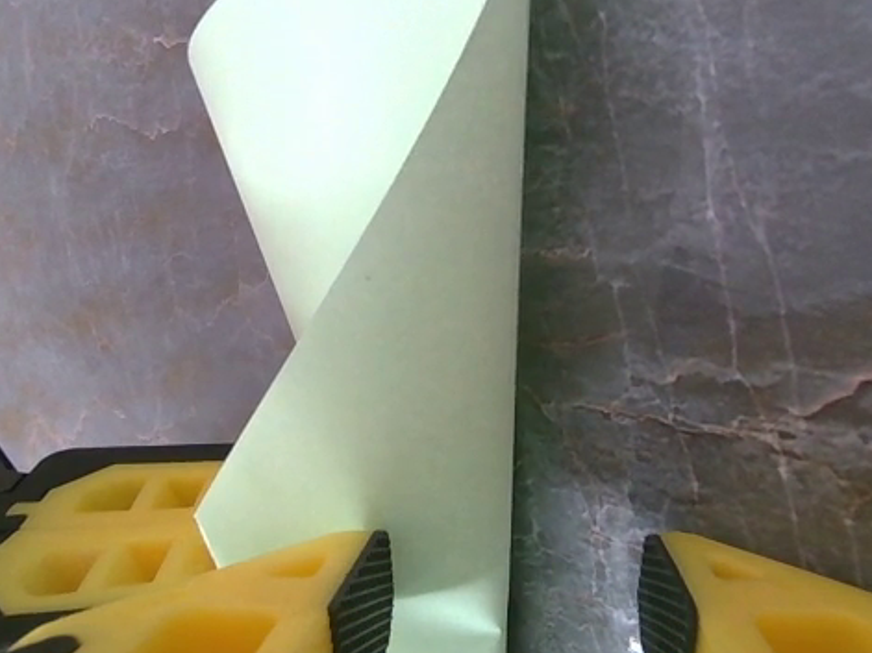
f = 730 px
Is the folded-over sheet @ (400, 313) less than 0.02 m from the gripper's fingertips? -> no
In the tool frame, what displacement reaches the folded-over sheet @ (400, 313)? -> 0.014 m to the left, 0.031 m up and 0.010 m forward
